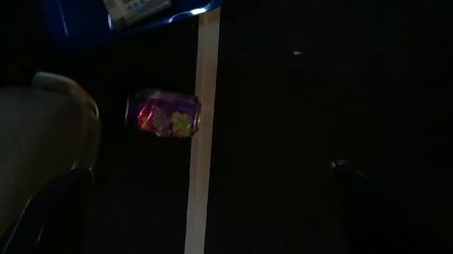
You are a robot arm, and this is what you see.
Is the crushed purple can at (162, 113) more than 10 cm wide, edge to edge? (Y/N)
N
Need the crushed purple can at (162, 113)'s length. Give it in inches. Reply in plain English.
From one end to the other, the crushed purple can at (162, 113) is roughly 4.1 in.
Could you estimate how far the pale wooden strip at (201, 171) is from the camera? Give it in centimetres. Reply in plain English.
The distance between the lens and the pale wooden strip at (201, 171) is 62.7 cm.
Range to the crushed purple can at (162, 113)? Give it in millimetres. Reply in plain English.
The crushed purple can at (162, 113) has a depth from the camera of 567 mm.
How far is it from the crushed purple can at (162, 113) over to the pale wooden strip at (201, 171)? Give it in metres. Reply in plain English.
Between the crushed purple can at (162, 113) and the pale wooden strip at (201, 171), the distance is 0.125 m.
